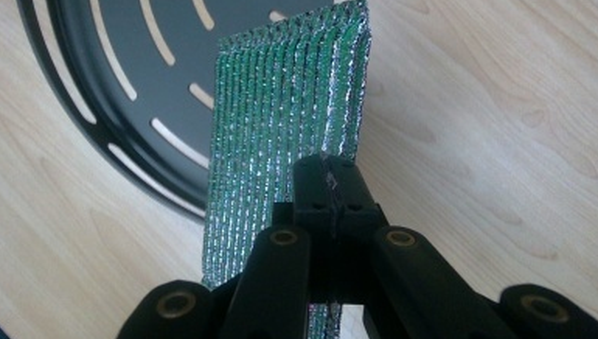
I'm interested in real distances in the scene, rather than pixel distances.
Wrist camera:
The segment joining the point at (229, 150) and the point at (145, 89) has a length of 133 mm.
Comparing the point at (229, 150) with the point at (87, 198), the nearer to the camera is the point at (229, 150).
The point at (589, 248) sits 239 mm from the camera.
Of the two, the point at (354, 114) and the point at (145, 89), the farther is the point at (145, 89).
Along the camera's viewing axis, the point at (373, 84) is 246 mm out.
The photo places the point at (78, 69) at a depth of 258 mm.
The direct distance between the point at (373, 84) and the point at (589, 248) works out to 188 mm.
